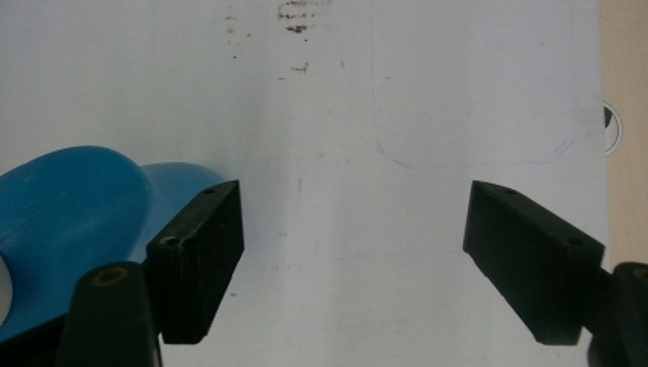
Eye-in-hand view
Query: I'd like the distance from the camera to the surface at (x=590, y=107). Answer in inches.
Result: 11 inches
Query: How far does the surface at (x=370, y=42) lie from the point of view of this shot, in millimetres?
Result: 276 millimetres
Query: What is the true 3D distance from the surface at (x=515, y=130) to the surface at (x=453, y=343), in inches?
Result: 7 inches
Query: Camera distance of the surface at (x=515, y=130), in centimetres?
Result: 28 centimetres
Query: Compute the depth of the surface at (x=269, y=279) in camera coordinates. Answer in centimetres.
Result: 27 centimetres
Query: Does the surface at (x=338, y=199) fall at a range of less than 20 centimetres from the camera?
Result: no
